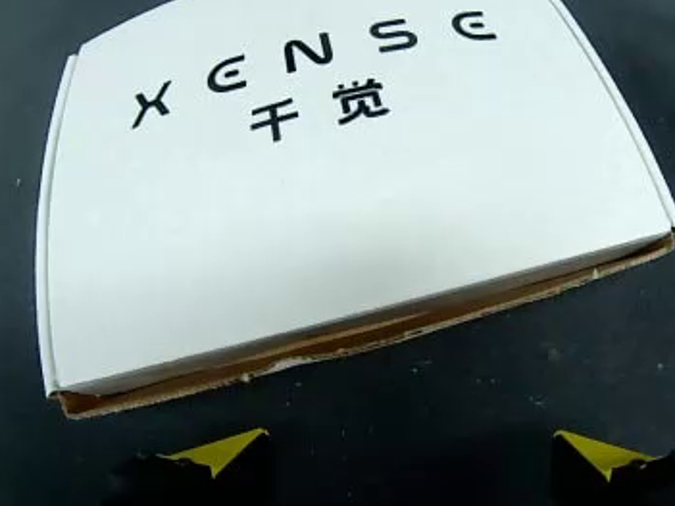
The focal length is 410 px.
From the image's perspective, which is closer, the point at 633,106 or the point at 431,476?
the point at 431,476

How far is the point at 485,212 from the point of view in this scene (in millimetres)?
95

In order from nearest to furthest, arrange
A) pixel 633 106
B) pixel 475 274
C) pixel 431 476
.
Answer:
pixel 475 274, pixel 431 476, pixel 633 106

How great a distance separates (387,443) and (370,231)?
2.80 inches

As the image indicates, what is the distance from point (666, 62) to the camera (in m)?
0.15

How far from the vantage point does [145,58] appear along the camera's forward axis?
0.13 metres

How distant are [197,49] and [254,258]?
0.08 metres

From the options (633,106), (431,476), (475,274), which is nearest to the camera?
(475,274)

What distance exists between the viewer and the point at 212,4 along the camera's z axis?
0.13 meters

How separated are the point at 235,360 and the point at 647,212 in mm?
120

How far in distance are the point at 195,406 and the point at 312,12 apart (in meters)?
0.14

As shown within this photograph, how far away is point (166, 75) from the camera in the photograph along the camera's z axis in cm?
12.1

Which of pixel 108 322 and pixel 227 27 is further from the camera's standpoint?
pixel 227 27

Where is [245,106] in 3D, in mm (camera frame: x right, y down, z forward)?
(-28, -43, 112)

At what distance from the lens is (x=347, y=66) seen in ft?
0.37

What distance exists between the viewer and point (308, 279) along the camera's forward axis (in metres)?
0.10

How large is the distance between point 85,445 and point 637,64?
31.0cm

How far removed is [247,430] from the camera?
0.13 meters

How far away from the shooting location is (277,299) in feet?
0.31

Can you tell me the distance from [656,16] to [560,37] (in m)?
0.14

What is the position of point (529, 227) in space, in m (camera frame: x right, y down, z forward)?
(0.047, -0.007, 0.093)

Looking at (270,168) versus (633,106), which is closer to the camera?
(270,168)

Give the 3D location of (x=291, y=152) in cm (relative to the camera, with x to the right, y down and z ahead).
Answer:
(-1.3, -2.6, 10.5)
